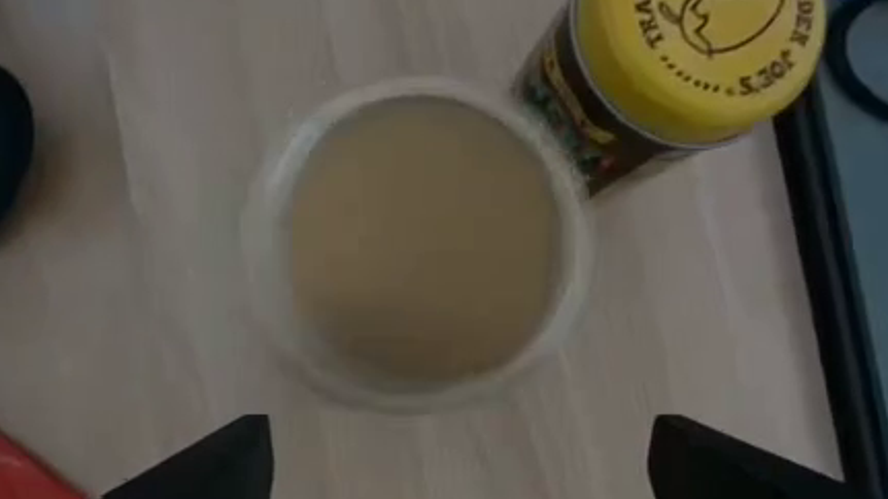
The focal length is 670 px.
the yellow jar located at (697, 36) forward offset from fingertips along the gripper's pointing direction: 1.7 in
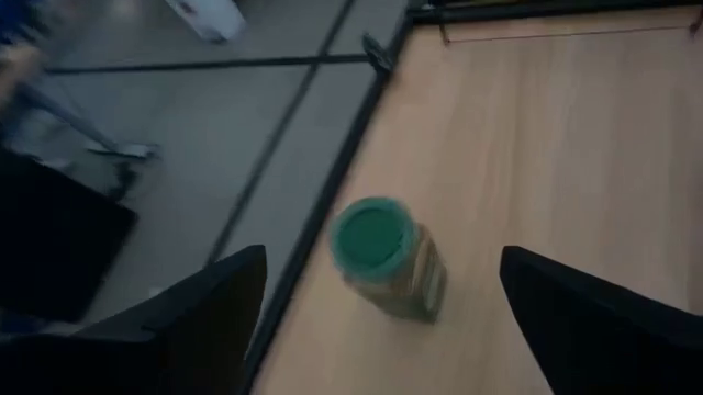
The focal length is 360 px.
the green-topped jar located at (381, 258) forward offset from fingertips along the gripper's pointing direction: 2.0 in
